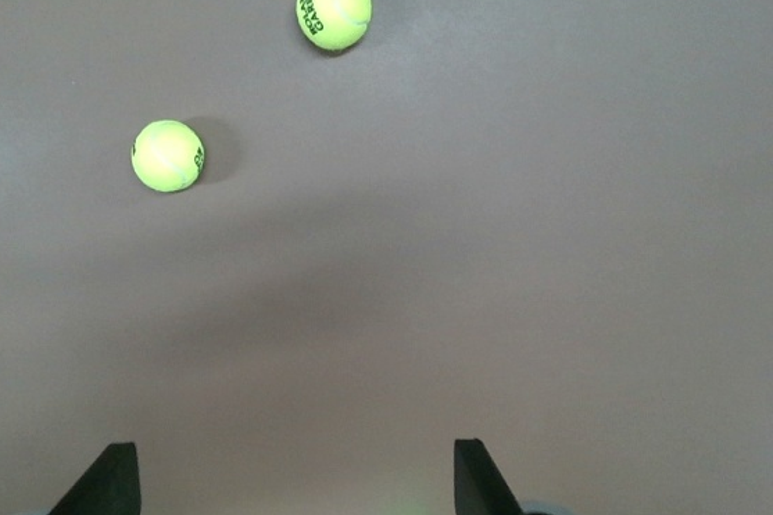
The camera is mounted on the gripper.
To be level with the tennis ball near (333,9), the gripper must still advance 0.325 meters.
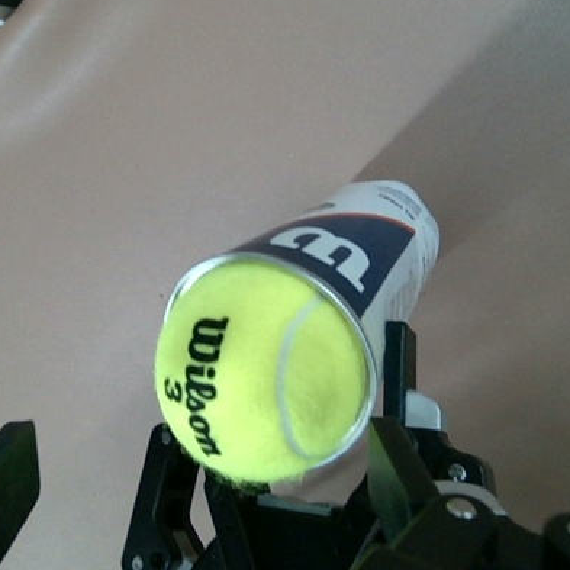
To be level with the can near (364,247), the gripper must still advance 0.055 meters.
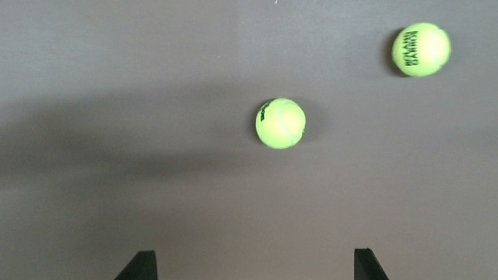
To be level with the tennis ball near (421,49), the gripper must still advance 0.265 meters.
